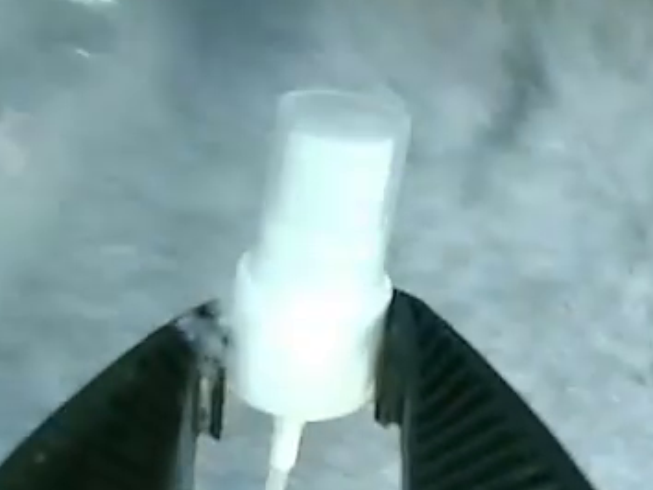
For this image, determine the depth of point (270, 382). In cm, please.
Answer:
About 12.5 centimeters.
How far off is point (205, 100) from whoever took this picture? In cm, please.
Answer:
About 15.6 centimeters.
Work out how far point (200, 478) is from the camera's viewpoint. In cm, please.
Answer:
About 20.7 centimeters.
